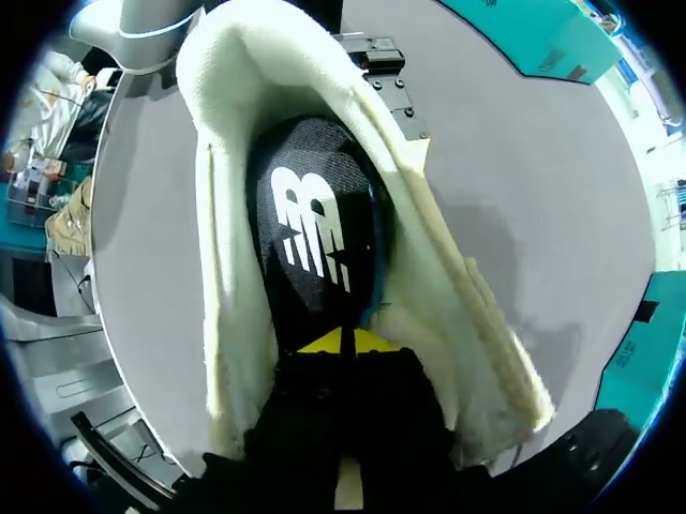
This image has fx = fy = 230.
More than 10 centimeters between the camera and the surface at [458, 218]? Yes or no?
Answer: yes
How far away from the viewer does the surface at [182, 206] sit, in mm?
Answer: 158 millimeters
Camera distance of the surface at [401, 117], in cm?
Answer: 10.7 centimeters
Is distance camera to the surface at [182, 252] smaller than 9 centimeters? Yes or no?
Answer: no
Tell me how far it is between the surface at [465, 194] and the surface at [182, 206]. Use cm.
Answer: 22.8 centimeters
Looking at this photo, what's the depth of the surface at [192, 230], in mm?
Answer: 155 millimeters
